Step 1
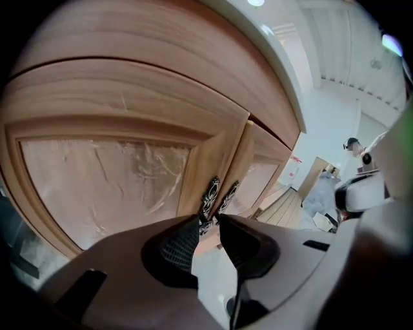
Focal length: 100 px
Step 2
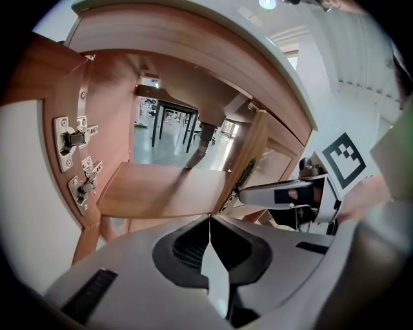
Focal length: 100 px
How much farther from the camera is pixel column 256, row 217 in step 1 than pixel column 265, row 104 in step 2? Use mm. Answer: 621
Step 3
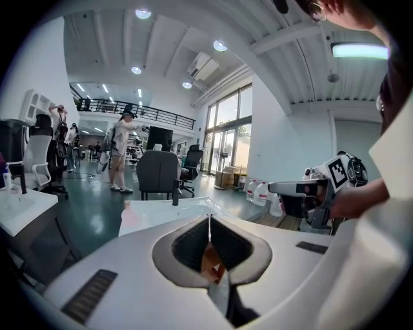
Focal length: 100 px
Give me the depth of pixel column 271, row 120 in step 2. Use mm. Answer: 140
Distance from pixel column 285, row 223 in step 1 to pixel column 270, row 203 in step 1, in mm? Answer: 299
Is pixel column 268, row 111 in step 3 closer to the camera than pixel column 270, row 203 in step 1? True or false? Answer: False.
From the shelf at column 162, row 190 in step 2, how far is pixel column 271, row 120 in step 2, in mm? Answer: 304
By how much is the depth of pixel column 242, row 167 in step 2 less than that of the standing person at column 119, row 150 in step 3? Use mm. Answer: 1192
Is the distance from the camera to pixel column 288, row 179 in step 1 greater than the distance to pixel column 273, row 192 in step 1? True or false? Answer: True.
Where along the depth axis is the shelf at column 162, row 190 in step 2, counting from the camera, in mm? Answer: 257
